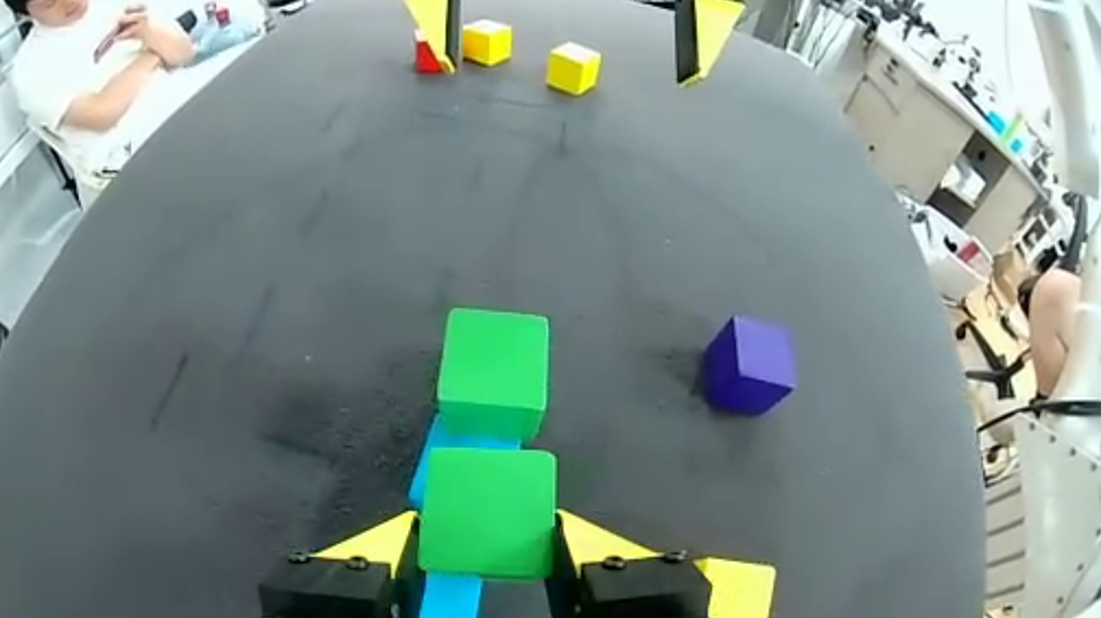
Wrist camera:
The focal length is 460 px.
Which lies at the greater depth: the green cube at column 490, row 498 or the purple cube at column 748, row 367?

The purple cube

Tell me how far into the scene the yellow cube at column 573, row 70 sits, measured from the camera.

30.1cm

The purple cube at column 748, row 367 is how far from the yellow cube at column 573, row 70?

25.9cm

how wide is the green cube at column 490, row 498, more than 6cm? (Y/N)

N

